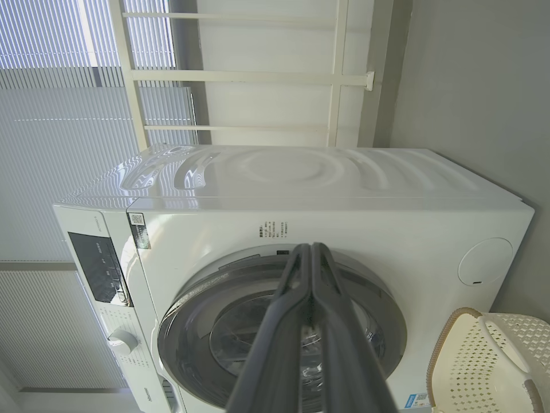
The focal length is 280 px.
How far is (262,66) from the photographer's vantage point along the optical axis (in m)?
1.041

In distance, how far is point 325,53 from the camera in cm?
101.6

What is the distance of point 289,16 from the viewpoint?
97.0 cm

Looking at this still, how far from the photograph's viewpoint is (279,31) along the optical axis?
0.986 metres

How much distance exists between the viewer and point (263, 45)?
100.7 cm

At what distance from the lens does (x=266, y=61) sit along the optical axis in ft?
3.391
